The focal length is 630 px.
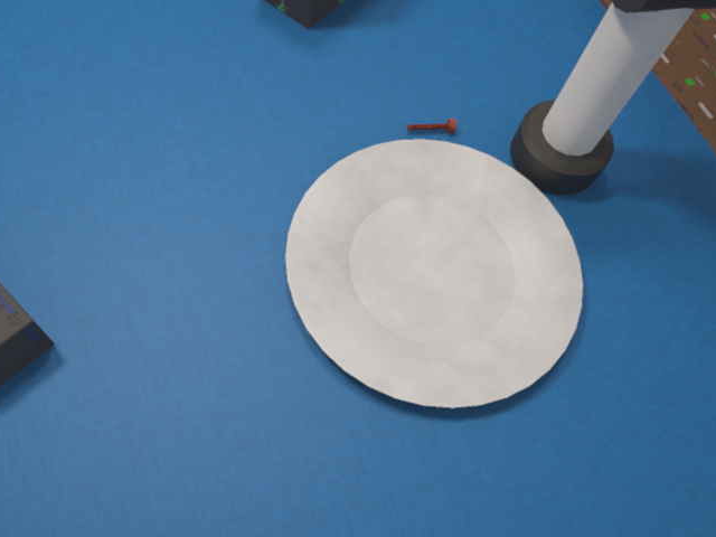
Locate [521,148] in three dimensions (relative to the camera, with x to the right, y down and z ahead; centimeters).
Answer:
(12.9, -9.5, 50.3)

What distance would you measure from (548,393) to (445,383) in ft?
0.25

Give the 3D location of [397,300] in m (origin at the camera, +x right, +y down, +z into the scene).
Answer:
(0.028, 0.023, 0.454)

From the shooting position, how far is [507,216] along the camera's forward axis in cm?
49.2

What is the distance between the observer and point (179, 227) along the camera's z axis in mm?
464

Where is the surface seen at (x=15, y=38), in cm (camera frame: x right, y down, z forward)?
(-29.3, -19.6, 52.7)

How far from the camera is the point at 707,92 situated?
176.5cm

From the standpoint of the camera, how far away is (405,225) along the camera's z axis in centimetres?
48.3

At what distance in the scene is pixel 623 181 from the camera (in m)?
0.53

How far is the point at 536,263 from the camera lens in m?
0.47

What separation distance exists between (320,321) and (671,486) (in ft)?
0.84

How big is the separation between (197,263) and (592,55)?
306 mm

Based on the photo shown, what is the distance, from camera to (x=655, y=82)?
58.9cm

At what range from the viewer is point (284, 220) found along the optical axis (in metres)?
0.48

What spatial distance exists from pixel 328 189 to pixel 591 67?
20.0 cm

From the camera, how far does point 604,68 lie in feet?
1.38

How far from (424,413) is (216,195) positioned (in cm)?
22.4
